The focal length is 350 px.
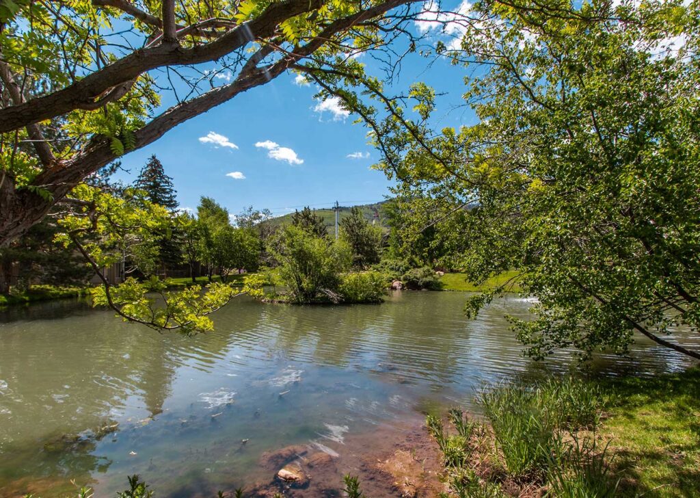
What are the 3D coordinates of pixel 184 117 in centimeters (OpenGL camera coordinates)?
(-133, 106, -283)

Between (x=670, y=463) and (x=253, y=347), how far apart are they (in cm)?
1032

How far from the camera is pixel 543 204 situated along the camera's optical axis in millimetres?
5668

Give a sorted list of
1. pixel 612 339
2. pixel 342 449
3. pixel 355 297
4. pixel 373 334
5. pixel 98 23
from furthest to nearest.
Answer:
pixel 355 297 → pixel 373 334 → pixel 612 339 → pixel 342 449 → pixel 98 23

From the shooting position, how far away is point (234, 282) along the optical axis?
5.48m

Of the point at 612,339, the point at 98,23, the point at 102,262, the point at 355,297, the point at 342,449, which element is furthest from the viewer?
the point at 355,297

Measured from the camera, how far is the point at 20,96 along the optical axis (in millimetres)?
2551

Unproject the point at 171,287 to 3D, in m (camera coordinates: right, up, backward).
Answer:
(-15.34, -3.33, -30.33)

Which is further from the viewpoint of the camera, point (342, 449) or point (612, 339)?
point (612, 339)

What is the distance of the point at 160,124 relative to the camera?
280 cm

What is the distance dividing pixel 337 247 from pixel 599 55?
18.3m

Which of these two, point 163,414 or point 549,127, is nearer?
point 549,127

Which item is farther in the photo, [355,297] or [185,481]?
[355,297]

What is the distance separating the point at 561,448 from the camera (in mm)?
3857

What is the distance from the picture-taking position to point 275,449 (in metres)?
5.31

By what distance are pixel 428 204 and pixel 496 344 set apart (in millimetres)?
6560

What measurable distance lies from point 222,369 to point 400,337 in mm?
6713

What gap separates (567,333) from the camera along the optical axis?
7.32 metres

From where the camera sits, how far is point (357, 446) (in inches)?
211

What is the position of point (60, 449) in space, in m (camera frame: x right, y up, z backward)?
(-4.45, -3.08, -5.41)

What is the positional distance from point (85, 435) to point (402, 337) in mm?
9945

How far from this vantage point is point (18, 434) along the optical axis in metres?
5.88

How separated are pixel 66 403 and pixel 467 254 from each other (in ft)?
29.3
